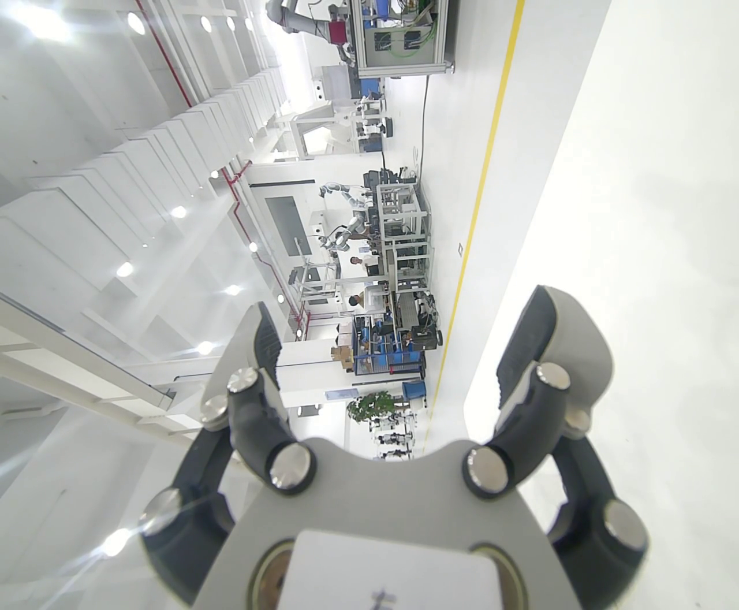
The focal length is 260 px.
From the viewpoint of this photo, the spot at pixel (481, 95) is 6.6 feet away.
The distance from the camera to the spot at pixel (489, 221) is 6.9 feet.
In camera coordinates, the spot at pixel (148, 481) has a depth of 14.0 feet.
The spot at pixel (102, 25) appears at a camera distance of 11.5 feet.
A string stretched from the spot at pixel (489, 221) to the spot at pixel (88, 121) would measure 18.0 feet.
Between the spot at pixel (598, 86) and the spot at pixel (445, 19), the nearer to the camera turns out to be the spot at pixel (598, 86).
A straight line from the spot at pixel (598, 86) to the spot at pixel (102, 25) would be 20.9 feet long.
